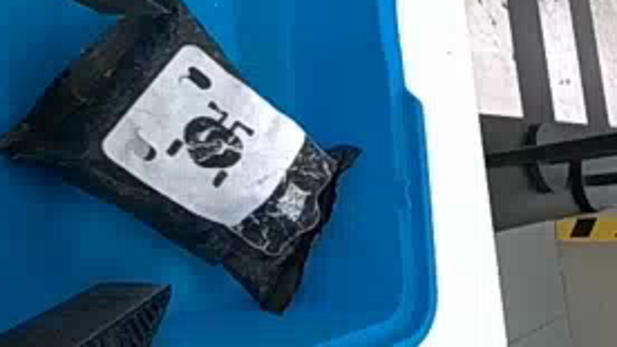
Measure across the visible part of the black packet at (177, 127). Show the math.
Physical size ≈ 12.3 cm
Edges: (71, 64), (329, 217)
Apparent size = √((329 - 71)² + (217 - 64)²) = 300 px
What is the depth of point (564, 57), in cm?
253.9
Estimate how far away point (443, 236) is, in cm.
36.8
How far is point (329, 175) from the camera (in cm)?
22.2
